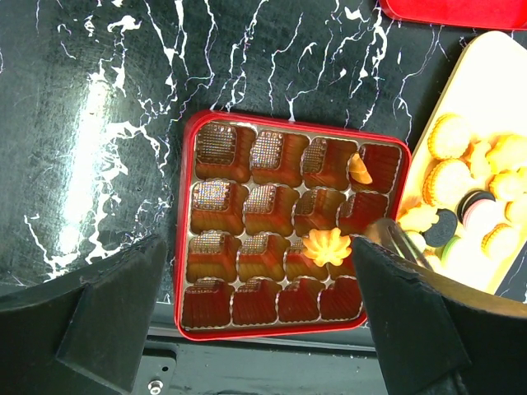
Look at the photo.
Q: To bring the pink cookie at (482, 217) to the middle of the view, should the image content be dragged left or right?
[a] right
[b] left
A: b
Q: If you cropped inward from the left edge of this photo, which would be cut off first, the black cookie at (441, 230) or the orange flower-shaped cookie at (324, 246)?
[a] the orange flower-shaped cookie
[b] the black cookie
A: a
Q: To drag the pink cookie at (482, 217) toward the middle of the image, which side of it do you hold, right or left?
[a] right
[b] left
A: b
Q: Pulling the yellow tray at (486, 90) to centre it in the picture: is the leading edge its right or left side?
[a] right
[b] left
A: b
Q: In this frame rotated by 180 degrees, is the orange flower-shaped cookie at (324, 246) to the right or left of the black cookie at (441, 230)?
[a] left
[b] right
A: b
